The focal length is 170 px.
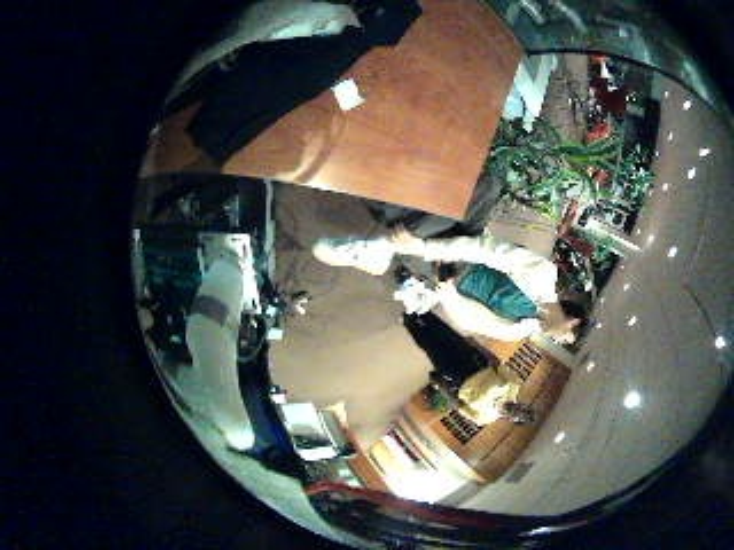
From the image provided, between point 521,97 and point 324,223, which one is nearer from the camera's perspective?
point 521,97

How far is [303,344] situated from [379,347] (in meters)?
0.81

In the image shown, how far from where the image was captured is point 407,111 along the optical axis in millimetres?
257

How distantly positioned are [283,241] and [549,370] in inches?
239.54

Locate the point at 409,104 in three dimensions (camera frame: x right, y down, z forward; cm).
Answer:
(-5.5, -24.6, 25.2)

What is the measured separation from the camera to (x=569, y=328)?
55.0 centimetres

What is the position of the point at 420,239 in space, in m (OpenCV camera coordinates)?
(-0.068, -0.010, 0.600)

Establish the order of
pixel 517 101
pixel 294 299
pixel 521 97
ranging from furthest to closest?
1. pixel 517 101
2. pixel 294 299
3. pixel 521 97

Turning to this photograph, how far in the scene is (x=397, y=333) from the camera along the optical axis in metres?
1.72

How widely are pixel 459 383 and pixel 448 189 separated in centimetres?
138.9

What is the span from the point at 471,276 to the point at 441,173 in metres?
0.59

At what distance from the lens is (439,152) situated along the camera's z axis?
33.7cm

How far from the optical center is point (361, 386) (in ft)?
5.64

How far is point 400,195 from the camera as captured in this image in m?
0.33

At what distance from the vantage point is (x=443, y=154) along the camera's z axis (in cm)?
34.6

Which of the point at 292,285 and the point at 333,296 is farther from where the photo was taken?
the point at 333,296

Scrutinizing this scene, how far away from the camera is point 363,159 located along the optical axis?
0.25 meters

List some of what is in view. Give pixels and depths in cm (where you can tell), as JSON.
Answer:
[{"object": "table", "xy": [425, 115], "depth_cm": 28.1}, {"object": "garment", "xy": [276, 92]}, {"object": "tag", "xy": [345, 97], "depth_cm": 18.7}]
